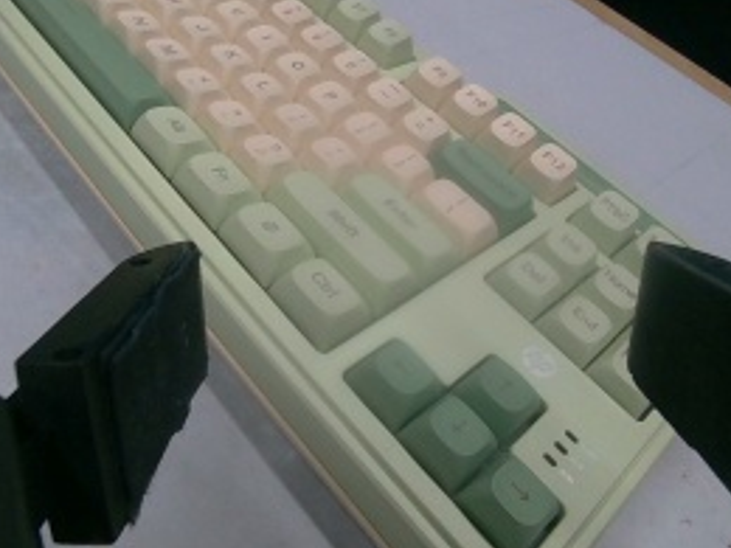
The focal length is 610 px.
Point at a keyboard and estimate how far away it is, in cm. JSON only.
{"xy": [417, 240], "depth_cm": 17.6}
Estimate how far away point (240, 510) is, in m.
0.142
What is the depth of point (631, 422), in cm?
16.1
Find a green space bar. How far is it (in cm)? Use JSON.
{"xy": [127, 91], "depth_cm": 18.7}
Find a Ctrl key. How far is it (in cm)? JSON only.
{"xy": [316, 296], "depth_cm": 15.4}
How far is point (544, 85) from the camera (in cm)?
34.2
